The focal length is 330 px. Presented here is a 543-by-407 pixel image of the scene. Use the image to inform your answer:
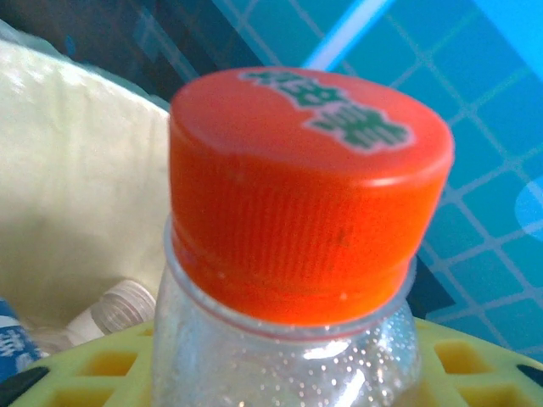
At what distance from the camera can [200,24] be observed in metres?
0.251

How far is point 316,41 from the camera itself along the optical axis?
0.208 metres

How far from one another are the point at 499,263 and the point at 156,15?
0.312 m

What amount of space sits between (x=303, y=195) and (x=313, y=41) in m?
0.192

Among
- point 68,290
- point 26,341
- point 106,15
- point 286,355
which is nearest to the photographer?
point 286,355

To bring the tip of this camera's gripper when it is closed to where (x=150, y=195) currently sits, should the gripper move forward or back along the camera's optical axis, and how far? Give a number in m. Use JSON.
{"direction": "forward", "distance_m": 0.091}

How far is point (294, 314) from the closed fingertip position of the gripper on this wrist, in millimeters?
40

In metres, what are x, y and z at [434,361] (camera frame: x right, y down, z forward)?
(0.031, 0.030, 0.063)

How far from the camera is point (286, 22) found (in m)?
0.214

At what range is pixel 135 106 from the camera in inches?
5.83

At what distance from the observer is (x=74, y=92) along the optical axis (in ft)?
0.457

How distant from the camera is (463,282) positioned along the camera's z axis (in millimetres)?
217

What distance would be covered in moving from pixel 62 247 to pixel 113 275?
0.132ft

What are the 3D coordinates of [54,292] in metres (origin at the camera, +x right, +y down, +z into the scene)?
(-0.167, 0.066, 0.252)

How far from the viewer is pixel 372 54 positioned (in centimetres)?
19.3

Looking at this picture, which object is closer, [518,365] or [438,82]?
[518,365]

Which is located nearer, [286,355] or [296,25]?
[286,355]

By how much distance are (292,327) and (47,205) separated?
188 mm

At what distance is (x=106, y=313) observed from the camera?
0.241m

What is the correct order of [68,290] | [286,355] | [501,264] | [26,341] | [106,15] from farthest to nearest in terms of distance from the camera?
[106,15], [68,290], [501,264], [26,341], [286,355]

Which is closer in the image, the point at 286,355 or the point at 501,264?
the point at 286,355

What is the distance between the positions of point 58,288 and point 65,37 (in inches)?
10.79

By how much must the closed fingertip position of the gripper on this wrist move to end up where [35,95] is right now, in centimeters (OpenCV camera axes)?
(-10.0, -8.1, 4.3)

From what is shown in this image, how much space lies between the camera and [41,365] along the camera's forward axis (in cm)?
6.3

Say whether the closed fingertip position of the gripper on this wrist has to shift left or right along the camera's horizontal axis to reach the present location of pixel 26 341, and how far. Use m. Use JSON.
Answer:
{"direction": "left", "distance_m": 0.108}

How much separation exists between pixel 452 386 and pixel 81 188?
0.189m

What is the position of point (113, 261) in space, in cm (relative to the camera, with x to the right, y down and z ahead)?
(-11.1, 3.8, 22.9)
